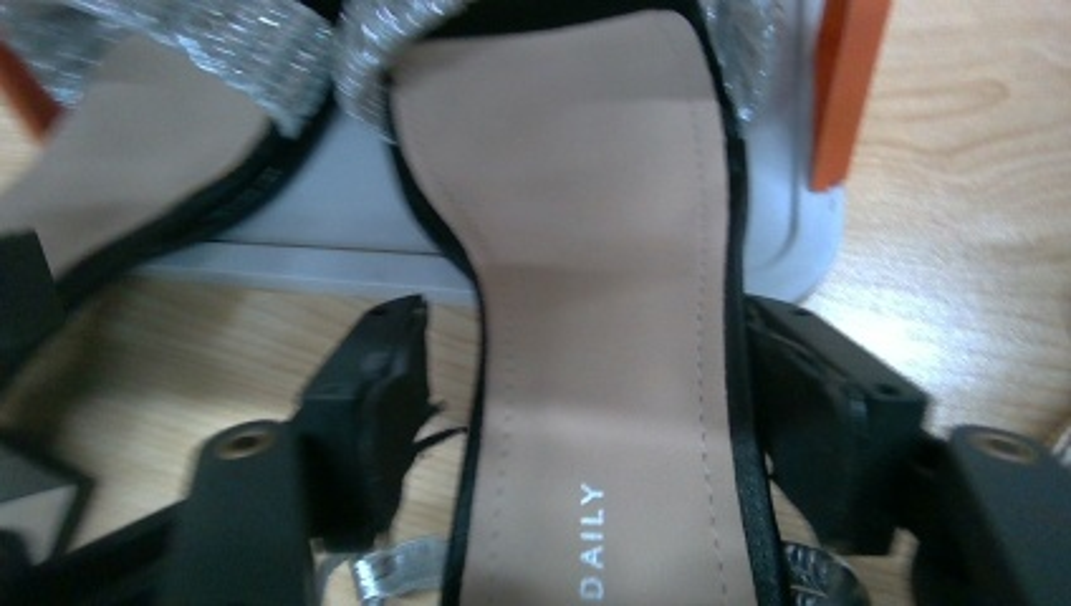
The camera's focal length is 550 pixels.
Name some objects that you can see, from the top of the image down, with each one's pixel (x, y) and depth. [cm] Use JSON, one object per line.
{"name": "white plastic tray", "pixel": [344, 223], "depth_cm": 15.8}
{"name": "black plastic part", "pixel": [357, 422], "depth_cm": 8.2}
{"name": "black plastic part", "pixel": [839, 427], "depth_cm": 8.0}
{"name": "black plastic part", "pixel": [1006, 501], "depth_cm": 6.4}
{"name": "black plastic part", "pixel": [241, 534], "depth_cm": 6.3}

